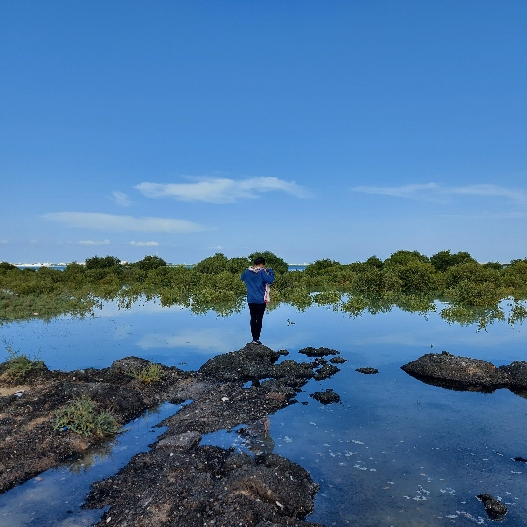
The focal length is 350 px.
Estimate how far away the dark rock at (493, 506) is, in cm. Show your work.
Edge pixels: (484, 493), (501, 519)
Physical size ≈ 32.4 cm
Apparent size = √((501 - 484)² + (519 - 493)²) = 31 px
Distance = focal length × physical size / apparent size = 350 × 32.4 / 31 = 365.8 cm
